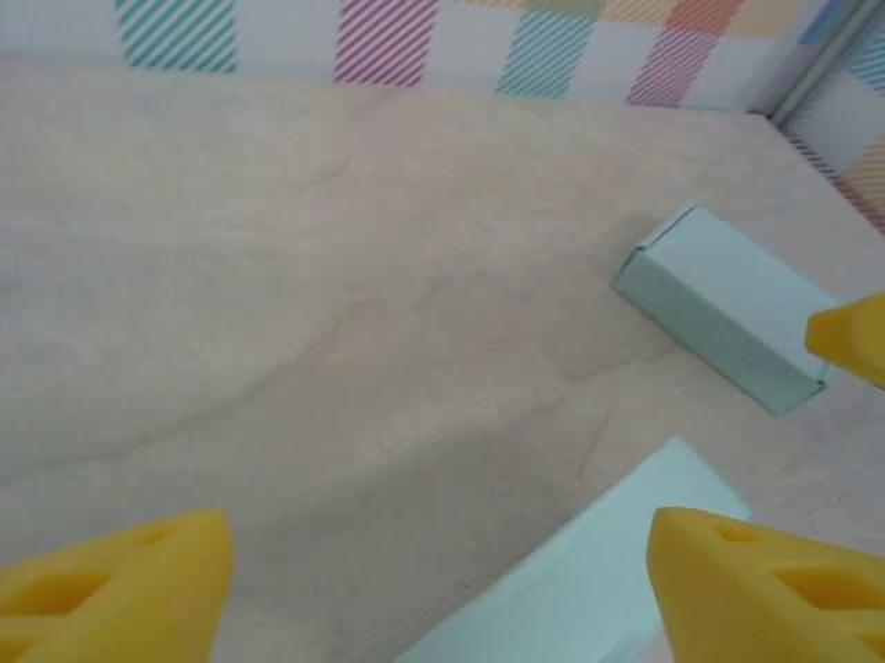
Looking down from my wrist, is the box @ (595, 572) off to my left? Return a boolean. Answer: False
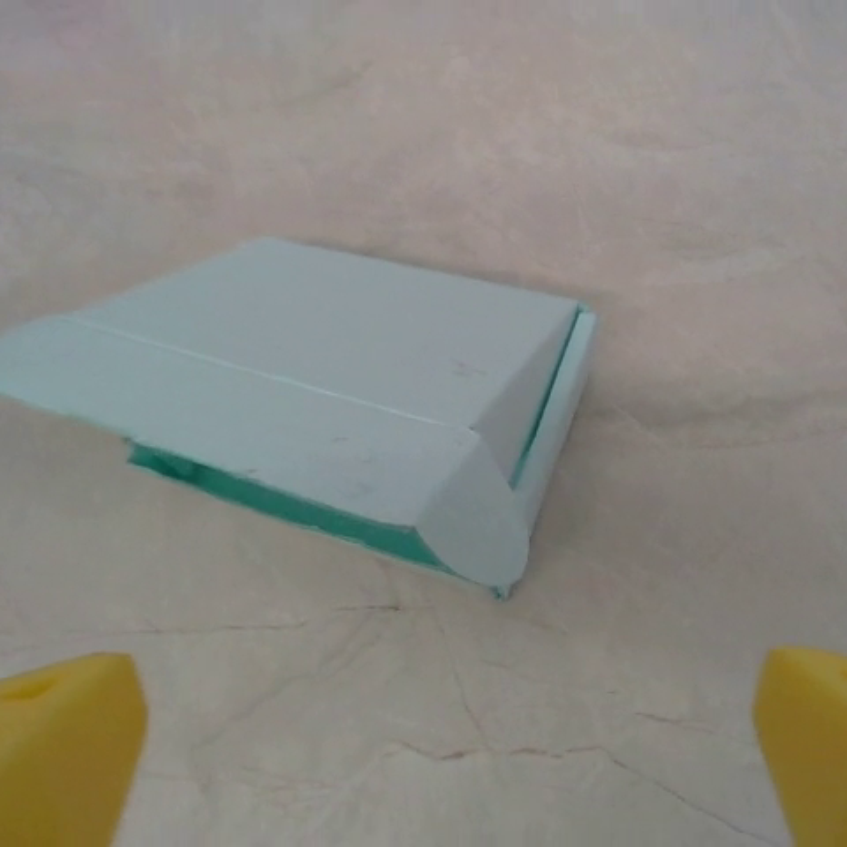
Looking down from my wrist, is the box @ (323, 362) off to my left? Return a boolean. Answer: True
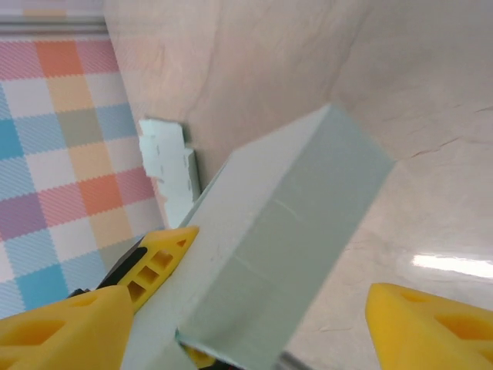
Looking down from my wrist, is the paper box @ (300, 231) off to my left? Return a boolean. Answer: False
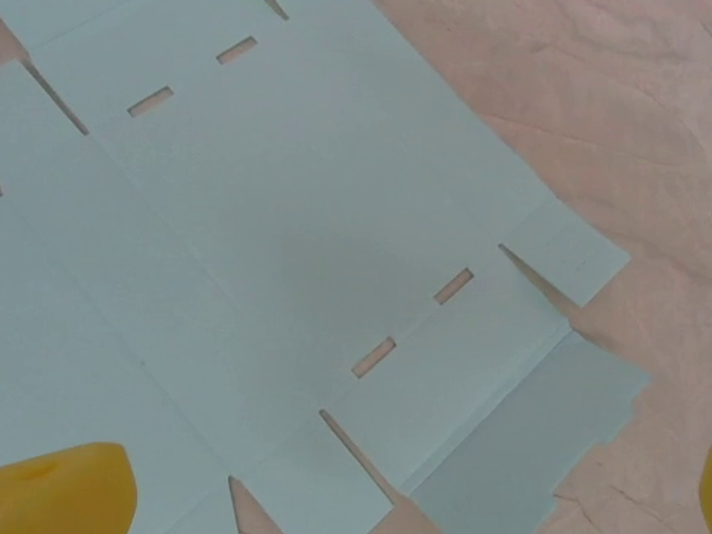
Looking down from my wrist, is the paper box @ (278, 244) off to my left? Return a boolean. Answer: True
